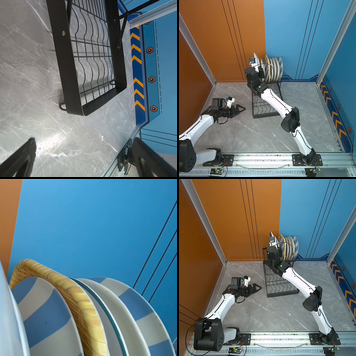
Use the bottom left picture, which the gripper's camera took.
Subtracting the depth of the point at 165,340 from that of the point at 14,240 gives 0.095 meters.
Looking through the camera, the lighter yellow woven plate at 87,316 is about 0.154 meters away.
Depth-wise, of the point at 99,288 and the point at 57,193, the nearer is the point at 99,288.
